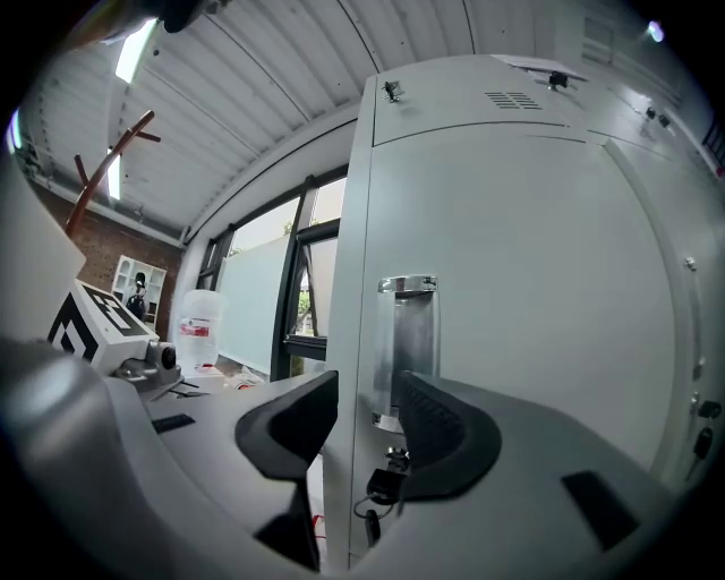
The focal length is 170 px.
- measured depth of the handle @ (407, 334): 121mm
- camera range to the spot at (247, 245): 1854mm
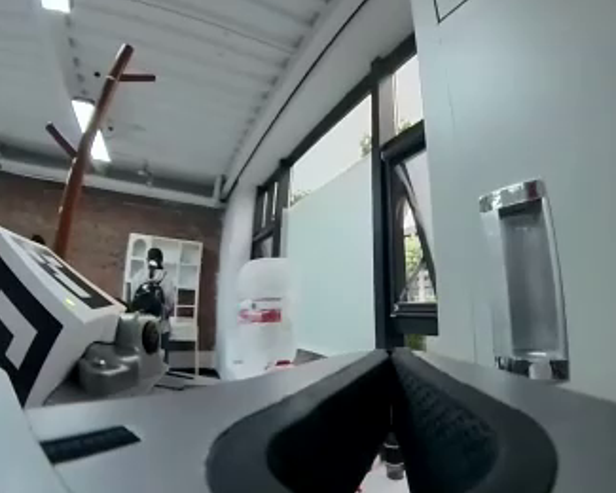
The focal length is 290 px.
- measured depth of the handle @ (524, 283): 121mm
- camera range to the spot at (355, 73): 1711mm
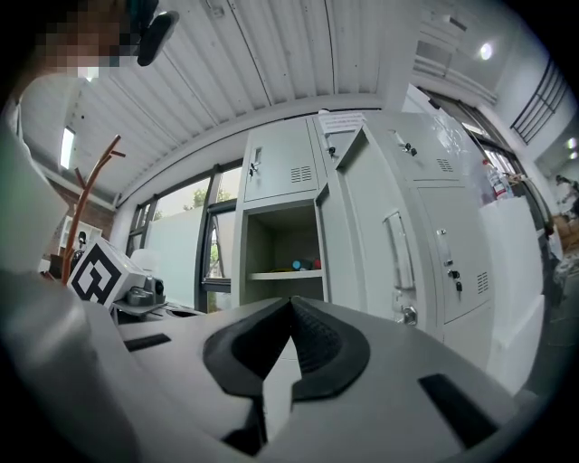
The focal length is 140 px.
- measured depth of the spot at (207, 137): 1331mm
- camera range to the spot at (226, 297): 1320mm
